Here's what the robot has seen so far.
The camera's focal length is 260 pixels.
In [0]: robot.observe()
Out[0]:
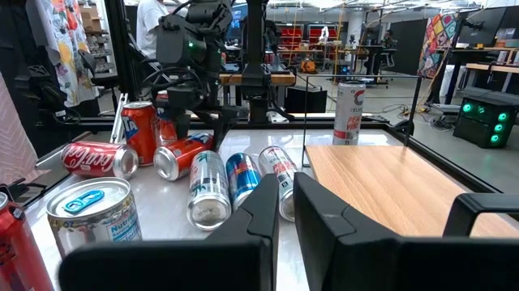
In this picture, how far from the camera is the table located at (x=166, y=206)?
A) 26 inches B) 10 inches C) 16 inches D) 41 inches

C

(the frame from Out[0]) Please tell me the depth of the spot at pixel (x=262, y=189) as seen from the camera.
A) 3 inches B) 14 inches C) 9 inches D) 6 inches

A

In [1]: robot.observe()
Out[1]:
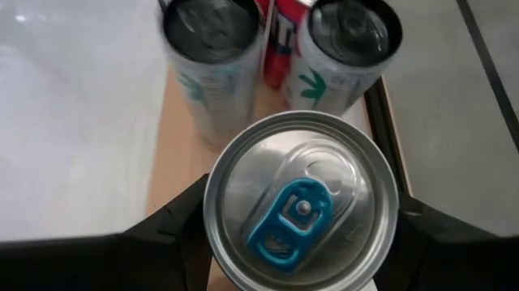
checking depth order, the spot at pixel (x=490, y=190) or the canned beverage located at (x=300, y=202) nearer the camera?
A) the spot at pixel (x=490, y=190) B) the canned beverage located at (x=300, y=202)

B

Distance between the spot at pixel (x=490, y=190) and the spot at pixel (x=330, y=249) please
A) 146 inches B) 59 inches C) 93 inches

B

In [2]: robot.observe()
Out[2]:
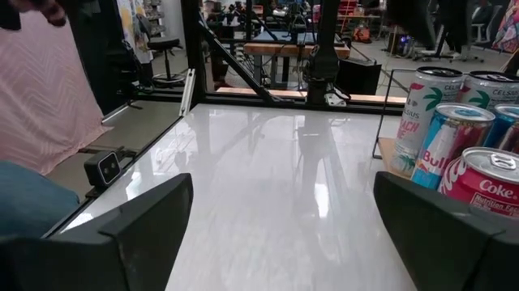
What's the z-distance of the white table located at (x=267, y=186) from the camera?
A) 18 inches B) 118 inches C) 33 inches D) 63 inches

A

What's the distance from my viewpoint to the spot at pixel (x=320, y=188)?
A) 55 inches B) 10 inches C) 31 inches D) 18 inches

D

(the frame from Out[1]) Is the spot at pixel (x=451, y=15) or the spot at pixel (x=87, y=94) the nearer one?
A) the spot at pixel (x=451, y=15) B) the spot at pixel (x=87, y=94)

B

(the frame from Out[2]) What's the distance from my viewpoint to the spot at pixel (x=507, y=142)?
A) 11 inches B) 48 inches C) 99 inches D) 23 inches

A

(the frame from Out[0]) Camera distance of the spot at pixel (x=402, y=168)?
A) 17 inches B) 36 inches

A

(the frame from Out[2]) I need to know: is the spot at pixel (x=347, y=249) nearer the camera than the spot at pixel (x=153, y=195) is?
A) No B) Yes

A

